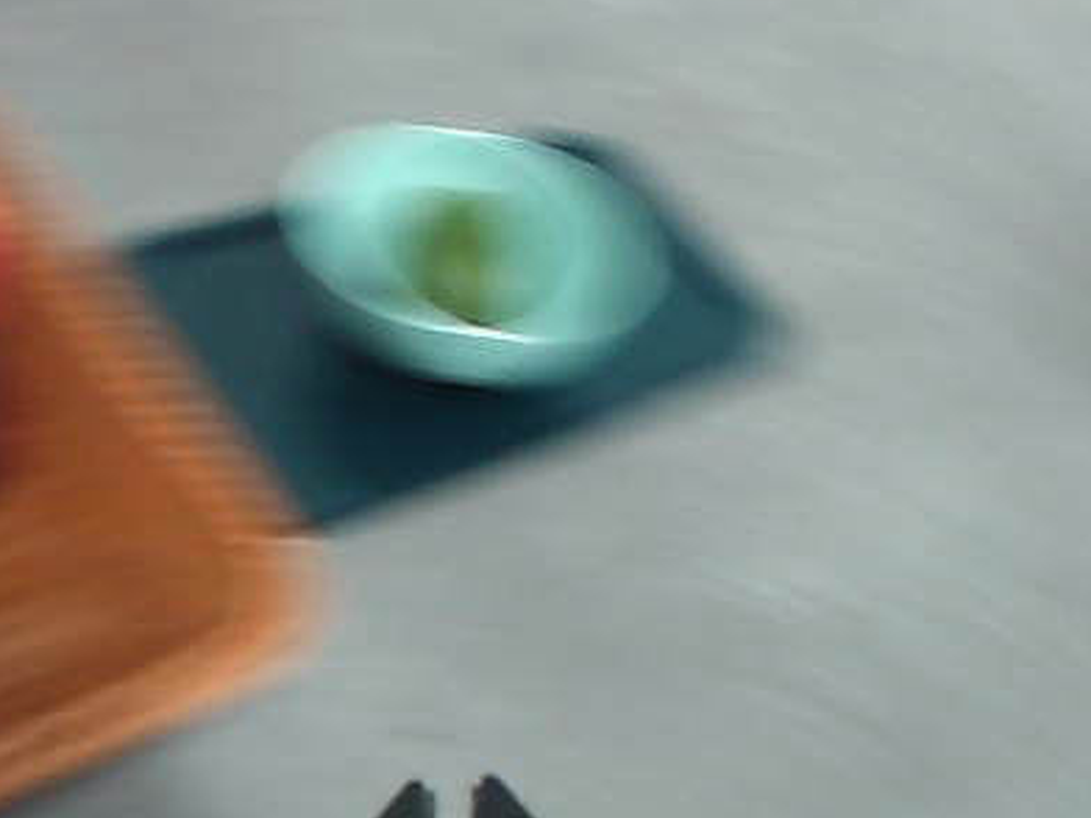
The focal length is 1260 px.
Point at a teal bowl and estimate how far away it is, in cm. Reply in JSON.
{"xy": [585, 254], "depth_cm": 52.4}
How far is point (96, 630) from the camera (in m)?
0.410
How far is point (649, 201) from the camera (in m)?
0.606
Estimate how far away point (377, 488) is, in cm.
47.1
